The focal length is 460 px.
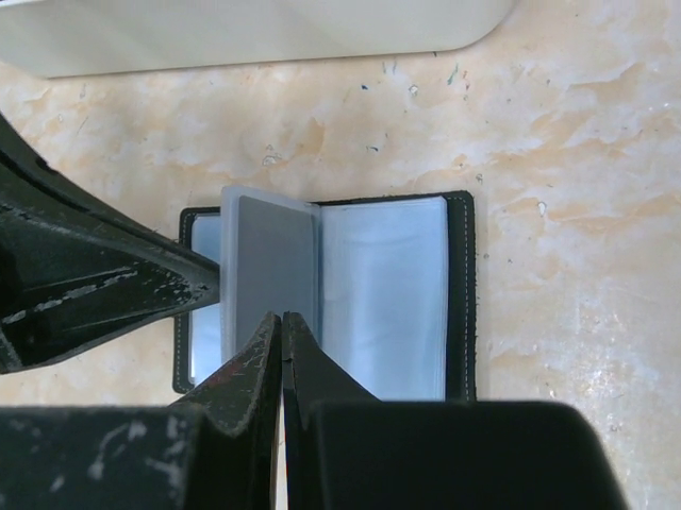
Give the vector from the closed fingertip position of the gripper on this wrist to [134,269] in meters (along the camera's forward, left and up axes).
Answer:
(0.018, 0.059, 0.016)

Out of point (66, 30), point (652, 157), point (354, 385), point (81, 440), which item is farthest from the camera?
point (66, 30)

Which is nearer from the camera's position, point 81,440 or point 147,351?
point 81,440

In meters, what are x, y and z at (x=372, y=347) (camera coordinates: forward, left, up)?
(0.217, -0.015, -0.044)

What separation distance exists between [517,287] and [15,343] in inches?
8.08

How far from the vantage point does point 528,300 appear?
0.213m

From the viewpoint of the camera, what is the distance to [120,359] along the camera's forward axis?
0.879ft

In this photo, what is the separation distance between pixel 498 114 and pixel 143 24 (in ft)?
0.594

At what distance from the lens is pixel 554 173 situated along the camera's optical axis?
0.706ft

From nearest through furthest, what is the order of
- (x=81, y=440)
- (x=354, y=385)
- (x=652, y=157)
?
(x=81, y=440)
(x=354, y=385)
(x=652, y=157)

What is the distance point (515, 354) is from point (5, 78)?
39.0 centimetres

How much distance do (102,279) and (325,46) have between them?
6.20 inches

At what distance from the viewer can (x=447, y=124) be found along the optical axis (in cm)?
23.0

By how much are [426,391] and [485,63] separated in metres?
0.158

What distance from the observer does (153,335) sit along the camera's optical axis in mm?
264

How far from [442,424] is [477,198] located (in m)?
0.201

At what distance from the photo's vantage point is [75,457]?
0.030m

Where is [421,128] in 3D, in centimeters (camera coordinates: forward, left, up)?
(23.4, -4.0, 6.3)

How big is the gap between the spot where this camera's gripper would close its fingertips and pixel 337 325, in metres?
0.078

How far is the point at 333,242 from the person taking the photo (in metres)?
0.229

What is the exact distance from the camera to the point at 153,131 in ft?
0.914

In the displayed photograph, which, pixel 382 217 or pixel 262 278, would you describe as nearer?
pixel 262 278

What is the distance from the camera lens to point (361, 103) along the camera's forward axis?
0.243 meters

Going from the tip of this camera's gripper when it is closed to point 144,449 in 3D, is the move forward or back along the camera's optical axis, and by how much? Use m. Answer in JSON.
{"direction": "back", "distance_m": 0.117}

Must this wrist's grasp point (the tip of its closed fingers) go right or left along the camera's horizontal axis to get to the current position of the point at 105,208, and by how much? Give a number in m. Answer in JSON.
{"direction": "left", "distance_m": 0.071}

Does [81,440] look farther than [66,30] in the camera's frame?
No

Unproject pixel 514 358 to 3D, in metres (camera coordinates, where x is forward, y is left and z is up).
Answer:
(0.212, -0.077, -0.046)
